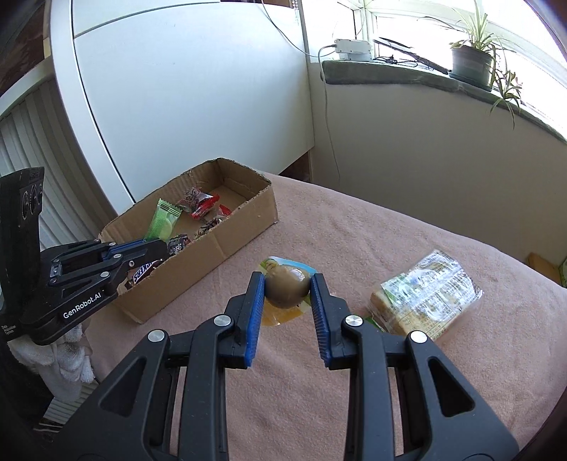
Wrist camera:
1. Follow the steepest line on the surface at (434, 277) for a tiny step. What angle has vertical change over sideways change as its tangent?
10°
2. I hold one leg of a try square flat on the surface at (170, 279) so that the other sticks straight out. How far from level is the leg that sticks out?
7°
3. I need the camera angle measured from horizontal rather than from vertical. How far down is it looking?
45°
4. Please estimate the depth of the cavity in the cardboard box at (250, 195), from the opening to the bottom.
56 mm
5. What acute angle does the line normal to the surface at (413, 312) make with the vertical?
14°
